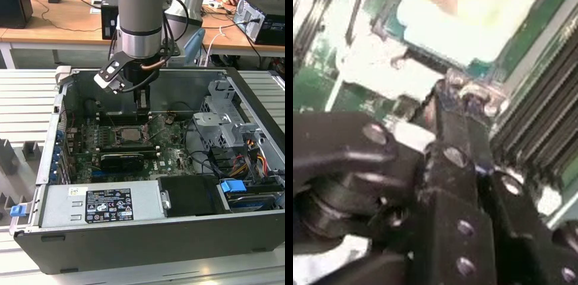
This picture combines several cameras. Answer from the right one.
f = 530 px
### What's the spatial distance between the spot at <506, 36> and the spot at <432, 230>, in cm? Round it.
Around 13 centimetres.

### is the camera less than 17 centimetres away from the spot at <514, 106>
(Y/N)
N

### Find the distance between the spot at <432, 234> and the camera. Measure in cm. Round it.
The depth is 9 centimetres.

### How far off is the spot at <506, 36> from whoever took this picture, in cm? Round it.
Close to 20 centimetres.

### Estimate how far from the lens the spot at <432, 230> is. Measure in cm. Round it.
The spot at <432, 230> sits about 9 centimetres away.

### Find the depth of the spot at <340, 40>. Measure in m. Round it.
It's roughly 0.21 metres from the lens.

